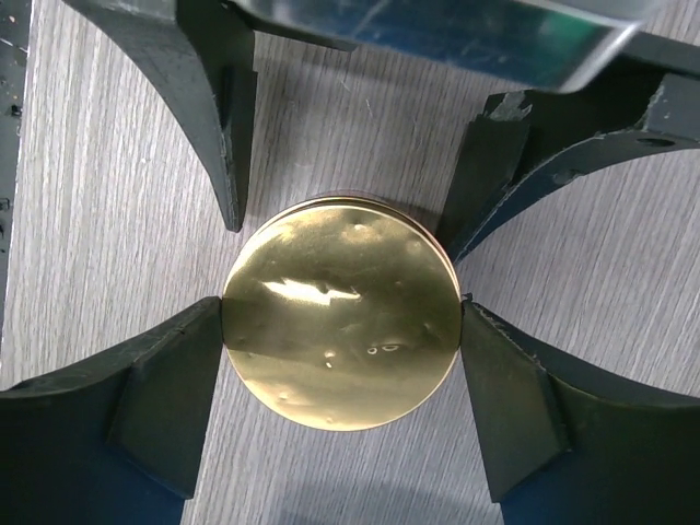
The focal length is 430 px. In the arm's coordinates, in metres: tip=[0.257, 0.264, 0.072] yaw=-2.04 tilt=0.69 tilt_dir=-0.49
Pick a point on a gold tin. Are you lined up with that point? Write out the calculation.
Gold tin: at (343, 311)
Spot straight below the gripper: (343, 313)
Error right in the image ≈ 0.000 m
Error up in the image ≈ 0.004 m
Image right, in the arm's axes = (cos(yaw), sin(yaw)) = (cos(-2.04), sin(-2.04)) = (-0.452, -0.892)
Image up, in the arm's axes = (-sin(yaw), cos(yaw)) = (0.892, -0.452)
Move = error right × image right + error up × image up = 0.000 × (-0.452, -0.892) + 0.004 × (0.892, -0.452) = (0.004, -0.002) m
Goal = tip + move = (0.257, 0.264) + (0.004, -0.002) = (0.261, 0.262) m
Length of the move = √(0.004² + (-0.002)²) = 0.004 m
Lined up (within 0.02 m)? 0.004 < 0.02, so yes
